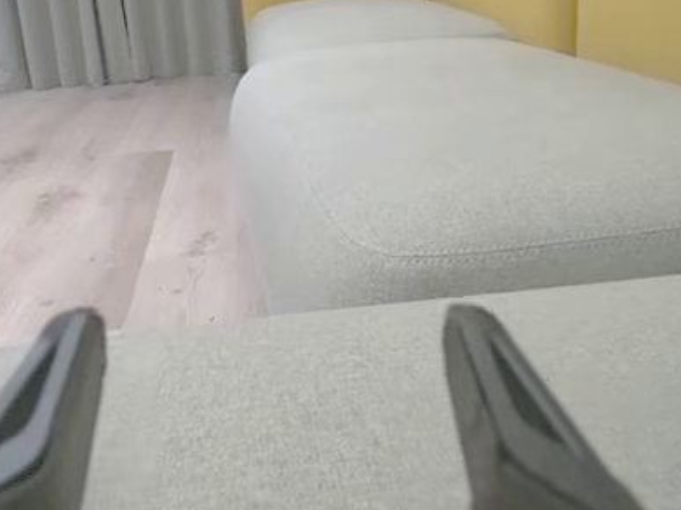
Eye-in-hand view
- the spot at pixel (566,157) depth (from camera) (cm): 78.6
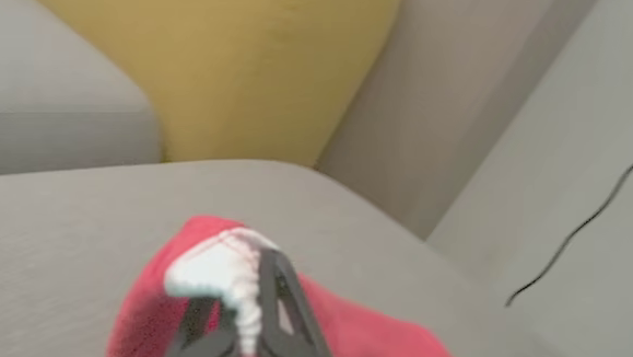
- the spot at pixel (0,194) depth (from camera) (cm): 33.6
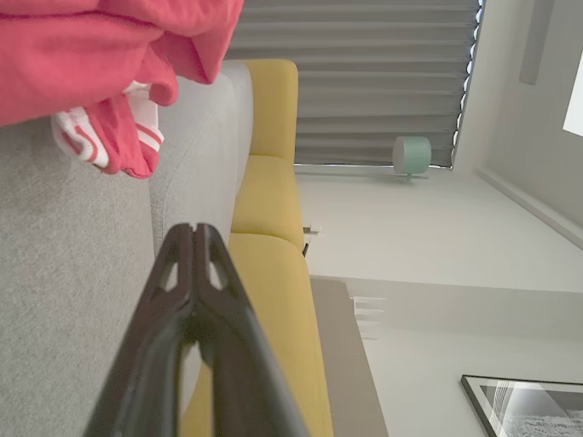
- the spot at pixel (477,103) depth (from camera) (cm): 371.0
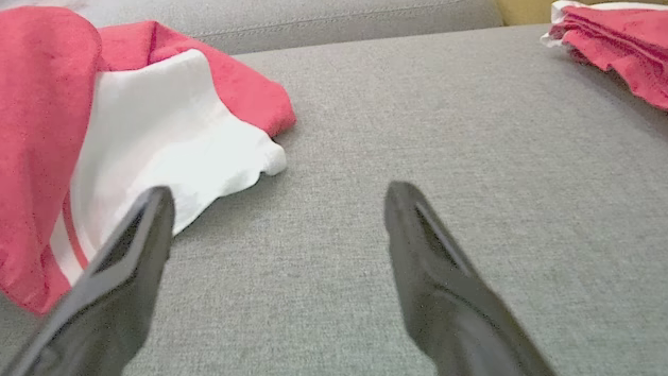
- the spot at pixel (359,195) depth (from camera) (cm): 25.5
